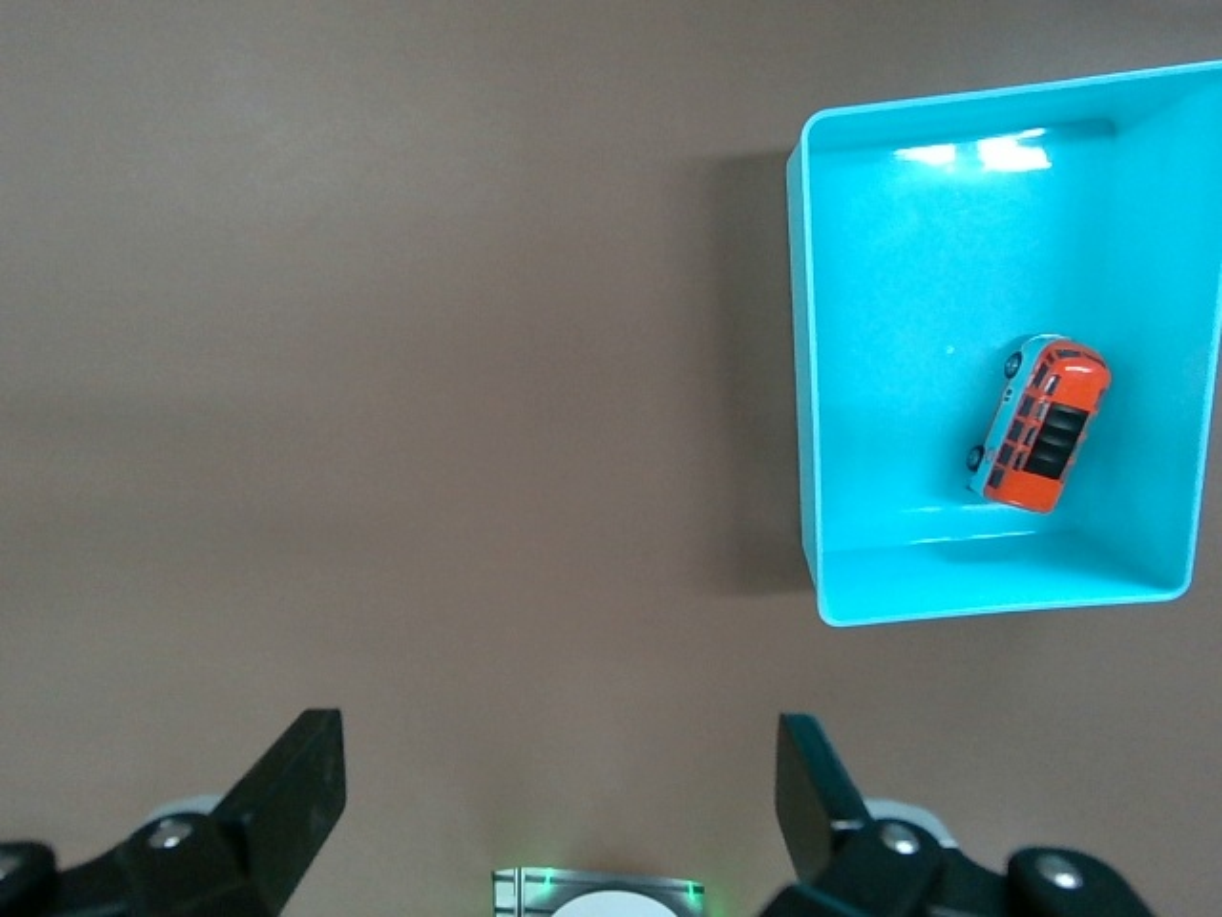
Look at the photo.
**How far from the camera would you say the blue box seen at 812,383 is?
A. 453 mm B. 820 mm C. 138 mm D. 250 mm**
A

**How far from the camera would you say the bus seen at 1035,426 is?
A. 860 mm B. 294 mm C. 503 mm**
C

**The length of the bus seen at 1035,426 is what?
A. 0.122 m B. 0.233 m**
A

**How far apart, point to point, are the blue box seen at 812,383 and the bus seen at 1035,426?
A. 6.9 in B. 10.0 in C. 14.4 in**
A

